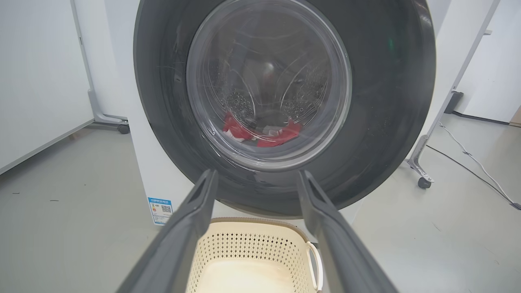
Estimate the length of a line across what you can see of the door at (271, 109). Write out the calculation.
Physical size: about 46.5 cm
Edges: (143, 109), (428, 109)
Size in the image = 428 - 143 = 285 px
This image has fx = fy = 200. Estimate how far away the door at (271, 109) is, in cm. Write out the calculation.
Distance from the camera = focal length * physical size / size in the image = 200 * 46.5 / 285 = 32.6 cm
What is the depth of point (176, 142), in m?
0.40
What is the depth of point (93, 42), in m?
0.84
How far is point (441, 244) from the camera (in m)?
0.67
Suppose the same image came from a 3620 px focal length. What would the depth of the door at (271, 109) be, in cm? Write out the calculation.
Distance from the camera = focal length * physical size / size in the image = 3620 * 46.5 / 285 = 590.6 cm
